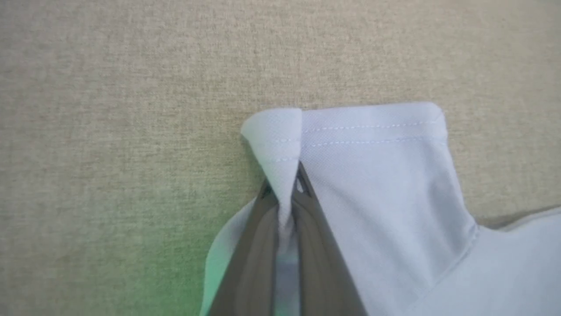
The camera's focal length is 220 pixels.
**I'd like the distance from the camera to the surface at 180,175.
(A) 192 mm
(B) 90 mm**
(B)

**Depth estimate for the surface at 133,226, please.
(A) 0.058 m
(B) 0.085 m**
(B)

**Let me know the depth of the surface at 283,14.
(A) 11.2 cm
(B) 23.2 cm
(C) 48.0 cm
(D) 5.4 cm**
(A)

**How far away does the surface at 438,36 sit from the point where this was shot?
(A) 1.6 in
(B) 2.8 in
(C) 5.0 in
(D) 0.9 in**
(C)

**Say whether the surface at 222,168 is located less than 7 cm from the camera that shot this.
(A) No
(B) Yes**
(A)

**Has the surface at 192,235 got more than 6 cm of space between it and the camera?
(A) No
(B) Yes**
(B)

